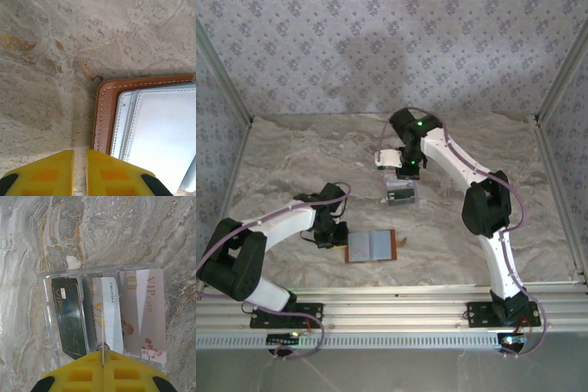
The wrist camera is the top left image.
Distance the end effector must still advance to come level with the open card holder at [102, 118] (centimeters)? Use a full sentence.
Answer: In the pointing direction, the distance still to close between the jaws and the open card holder at [102, 118] is 0.5cm.
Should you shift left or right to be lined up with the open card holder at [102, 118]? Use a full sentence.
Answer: Relative to the gripper, the open card holder at [102, 118] is on the right.
